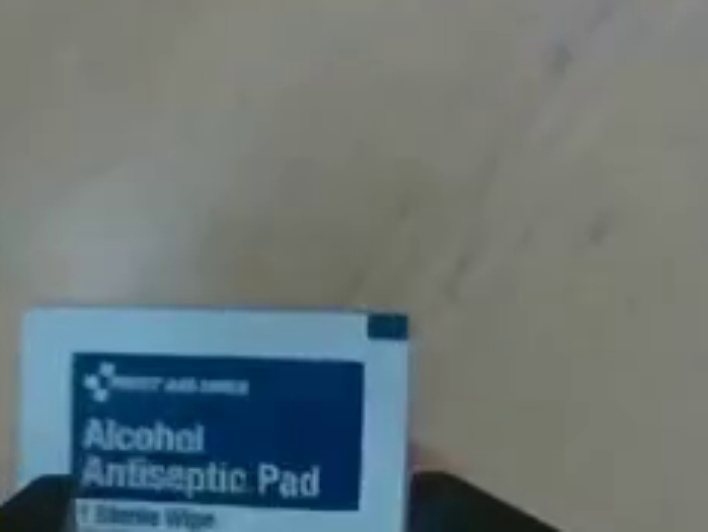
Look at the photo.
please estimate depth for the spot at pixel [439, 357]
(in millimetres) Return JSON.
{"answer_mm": 129}

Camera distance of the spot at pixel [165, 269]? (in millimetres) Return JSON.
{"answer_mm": 126}

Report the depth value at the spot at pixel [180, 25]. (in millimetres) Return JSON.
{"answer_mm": 127}

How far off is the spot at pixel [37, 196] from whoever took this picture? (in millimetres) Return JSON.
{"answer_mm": 124}

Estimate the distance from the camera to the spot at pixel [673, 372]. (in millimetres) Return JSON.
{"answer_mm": 132}

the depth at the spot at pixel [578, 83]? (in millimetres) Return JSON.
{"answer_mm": 132}

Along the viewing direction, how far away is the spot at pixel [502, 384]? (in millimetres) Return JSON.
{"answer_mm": 130}

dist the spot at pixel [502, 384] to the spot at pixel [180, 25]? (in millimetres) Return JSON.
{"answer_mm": 61}

